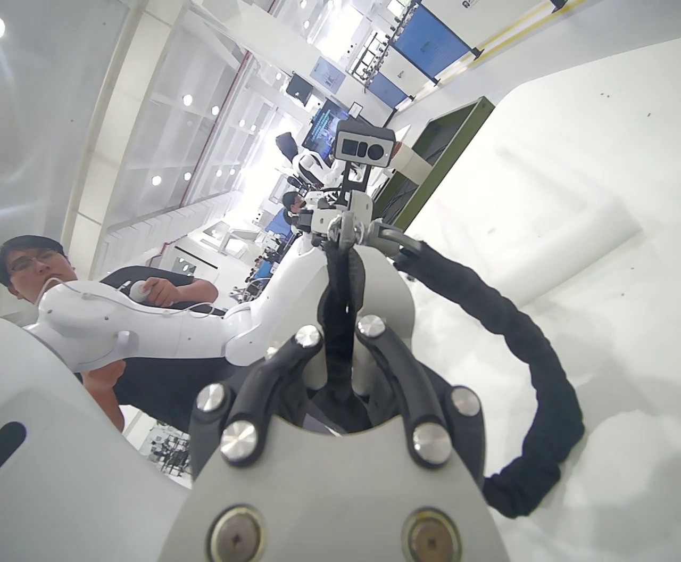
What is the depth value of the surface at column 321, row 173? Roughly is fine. 229cm
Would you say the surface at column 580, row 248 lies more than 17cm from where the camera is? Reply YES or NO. YES
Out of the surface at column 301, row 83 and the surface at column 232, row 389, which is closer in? The surface at column 232, row 389
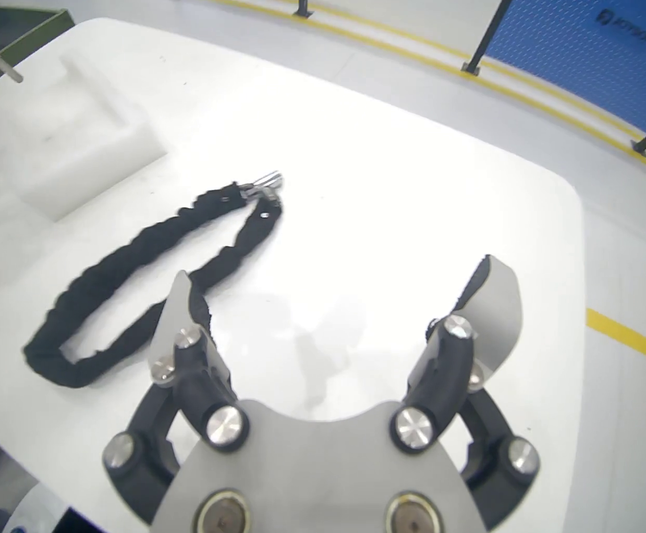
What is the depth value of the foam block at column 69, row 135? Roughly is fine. 30cm
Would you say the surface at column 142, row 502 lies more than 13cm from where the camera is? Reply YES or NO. NO
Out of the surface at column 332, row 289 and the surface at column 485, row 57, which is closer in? The surface at column 332, row 289
